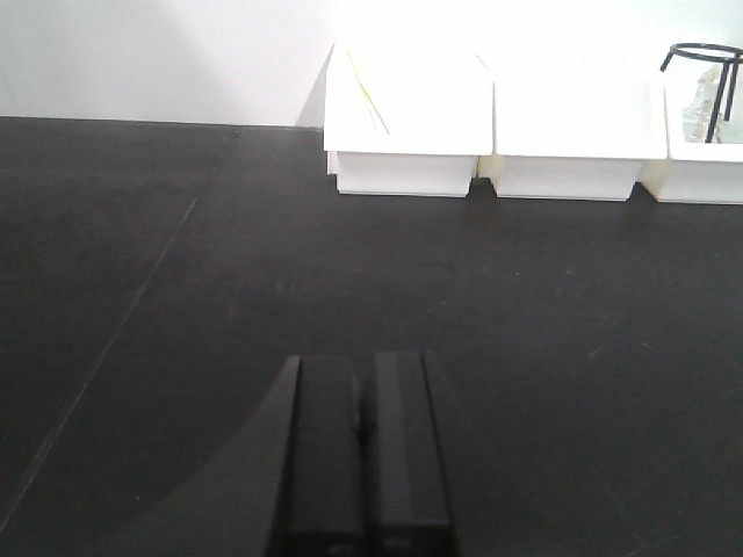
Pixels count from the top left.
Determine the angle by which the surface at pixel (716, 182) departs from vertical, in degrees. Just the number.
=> 18
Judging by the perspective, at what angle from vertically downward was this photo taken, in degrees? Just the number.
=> 57
